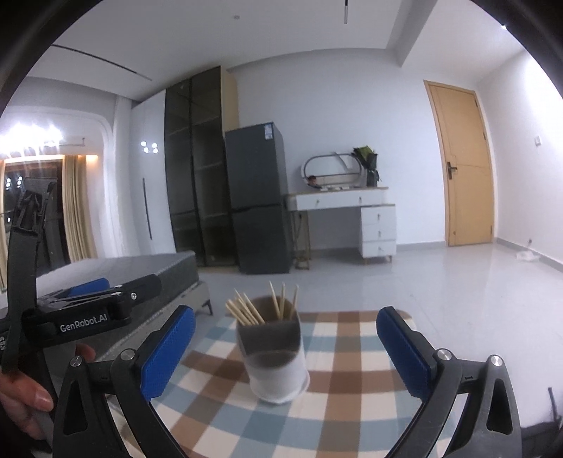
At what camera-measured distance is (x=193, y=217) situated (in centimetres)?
215.9

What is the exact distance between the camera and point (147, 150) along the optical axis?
208.6 centimetres

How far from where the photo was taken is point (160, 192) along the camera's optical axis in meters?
2.173

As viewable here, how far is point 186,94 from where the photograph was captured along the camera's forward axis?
1855 mm

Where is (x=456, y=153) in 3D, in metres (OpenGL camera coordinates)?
(2.099, 1.122, -1.892)

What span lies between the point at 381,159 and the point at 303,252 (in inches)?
54.18

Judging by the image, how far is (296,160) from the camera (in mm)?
2277

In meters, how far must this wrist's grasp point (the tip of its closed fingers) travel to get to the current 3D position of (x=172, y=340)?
0.072

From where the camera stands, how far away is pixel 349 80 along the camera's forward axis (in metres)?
1.938

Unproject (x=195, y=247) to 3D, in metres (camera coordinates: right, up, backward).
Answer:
(-1.006, -0.036, -2.242)

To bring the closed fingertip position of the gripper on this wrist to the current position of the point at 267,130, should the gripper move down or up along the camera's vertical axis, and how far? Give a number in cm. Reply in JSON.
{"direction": "up", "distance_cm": 105.6}

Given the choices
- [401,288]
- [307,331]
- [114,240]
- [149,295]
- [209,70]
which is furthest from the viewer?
[114,240]

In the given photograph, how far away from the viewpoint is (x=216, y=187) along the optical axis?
2040mm

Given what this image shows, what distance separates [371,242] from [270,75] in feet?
7.504

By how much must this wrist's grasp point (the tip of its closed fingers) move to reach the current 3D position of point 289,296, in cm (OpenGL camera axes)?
(1.8, -34.4, -142.1)

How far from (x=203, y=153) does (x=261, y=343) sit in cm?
214.4

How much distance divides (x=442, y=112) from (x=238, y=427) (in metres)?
3.195

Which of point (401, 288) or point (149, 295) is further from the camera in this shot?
point (401, 288)

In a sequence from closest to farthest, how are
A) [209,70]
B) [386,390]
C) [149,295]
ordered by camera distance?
1. [149,295]
2. [386,390]
3. [209,70]

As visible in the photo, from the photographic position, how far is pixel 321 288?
163.2 cm

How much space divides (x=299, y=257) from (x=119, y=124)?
2.961 m

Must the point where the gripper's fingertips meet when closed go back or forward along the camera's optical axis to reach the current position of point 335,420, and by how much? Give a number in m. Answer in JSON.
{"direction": "forward", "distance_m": 0.138}

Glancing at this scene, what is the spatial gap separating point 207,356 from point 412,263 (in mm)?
1992

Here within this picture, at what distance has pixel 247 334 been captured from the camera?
351 millimetres

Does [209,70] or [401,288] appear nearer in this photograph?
[401,288]

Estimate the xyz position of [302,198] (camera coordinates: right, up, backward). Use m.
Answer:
(0.138, 0.408, -1.880)

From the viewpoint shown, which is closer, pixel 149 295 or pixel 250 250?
pixel 149 295
